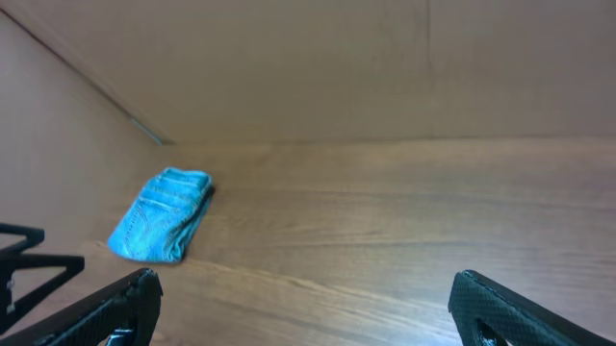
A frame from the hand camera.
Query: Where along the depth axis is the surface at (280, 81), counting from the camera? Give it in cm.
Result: 70.1
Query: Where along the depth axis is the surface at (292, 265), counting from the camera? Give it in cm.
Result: 63.4
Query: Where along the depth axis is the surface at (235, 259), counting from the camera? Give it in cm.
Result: 69.1
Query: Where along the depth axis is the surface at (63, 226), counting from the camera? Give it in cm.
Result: 87.1
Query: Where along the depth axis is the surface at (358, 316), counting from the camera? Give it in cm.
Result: 53.2
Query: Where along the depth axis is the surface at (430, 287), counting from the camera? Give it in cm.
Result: 52.2
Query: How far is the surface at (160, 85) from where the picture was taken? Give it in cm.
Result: 83.1
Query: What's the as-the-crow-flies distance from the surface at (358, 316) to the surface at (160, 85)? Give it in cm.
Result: 74.1
